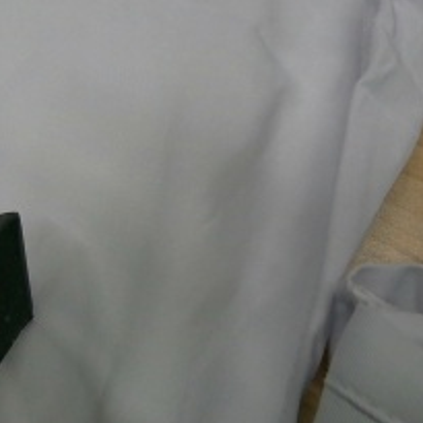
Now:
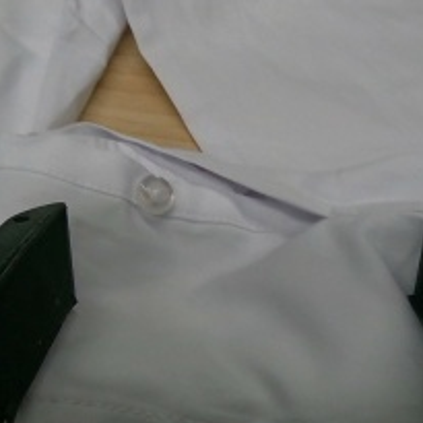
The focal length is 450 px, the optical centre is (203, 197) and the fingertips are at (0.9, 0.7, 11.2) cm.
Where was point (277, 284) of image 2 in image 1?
out of view
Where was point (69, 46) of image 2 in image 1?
[375, 100]
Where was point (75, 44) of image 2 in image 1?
[384, 97]
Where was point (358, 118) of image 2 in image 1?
out of view
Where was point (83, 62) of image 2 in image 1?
[394, 134]
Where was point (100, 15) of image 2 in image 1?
[421, 47]
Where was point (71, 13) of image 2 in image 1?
[387, 40]
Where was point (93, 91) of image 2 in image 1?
[396, 181]
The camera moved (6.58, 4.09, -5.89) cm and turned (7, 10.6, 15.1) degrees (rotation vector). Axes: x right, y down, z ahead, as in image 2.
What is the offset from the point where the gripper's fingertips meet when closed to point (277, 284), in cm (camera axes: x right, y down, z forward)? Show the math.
In image 1: out of view, so can't triangulate
Estimated depth ~ 11.0 cm
Right of the camera = (x - centre x) * depth / focal length = (277 - 203) * 11.0 / 450 = 1.8 cm
Down from the camera = (y - centre y) * depth / focal length = (284 - 197) * 11.0 / 450 = 2.1 cm
Offset = (right, down, depth) - fingertips = (1.8, 2.1, 11.0) - (0.9, 0.7, 11.2) = (0.9, 1.4, -0.2) cm
Between the fingers? maybe
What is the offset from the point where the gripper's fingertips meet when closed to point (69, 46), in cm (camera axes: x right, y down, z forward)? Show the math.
In image 1: (375, 100)
Lens distortion: small
Without the rotation = (375, 100) rotated by (-7, -10.6, -15.1) degrees = (261, 131)
Parallax in x = 261 - 69 = 192 px
Pixels from centre = 261 - 203 = 58 px
Depth = (focal length * move right - pixels from centre * move ahead) / parallax = (450 * 6.58 - 58 * (-5.89)) / 192 = (2961 - (-341.62)) / 192 = 3302.62 / 192 = 17.2 cm
Right of the camera = (x - centre x) * depth / focal length = (69 - 203) * 17.2 / 450 = -5.1 cm
Down from the camera = (y - centre y) * depth / focal length = (46 - 197) * 17.2 / 450 = -5.8 cm
Offset = (right, down, depth) - fingertips = (-5.1, -5.8, 17.2) - (0.9, 0.7, 11.2) = (-6.0, -6.5, 6.0) cm
Between the fingers? no
